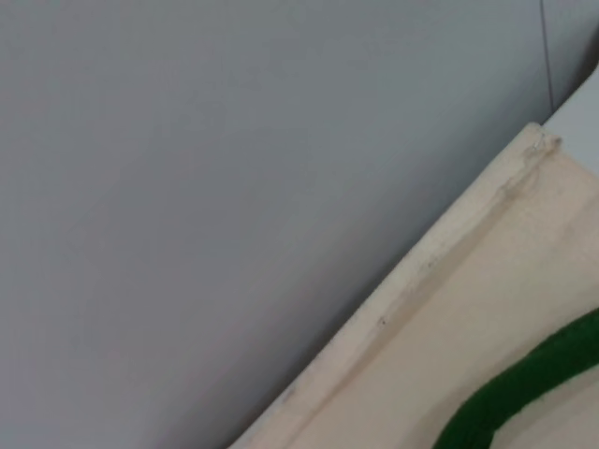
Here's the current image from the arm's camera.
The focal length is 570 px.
Taking depth into account, point (x=418, y=408) and point (x=204, y=329) are 4.4 inches apart.
Seen from the camera, point (x=407, y=172) lies at a depth of 12.6 inches.
Measured point to point, point (x=119, y=279) and point (x=499, y=82) are 9.3 inches apart.
Point (x=499, y=82) lies at roughly 13.1 inches from the camera.
Point (x=204, y=329) appears at a camera distance of 11.0 inches.
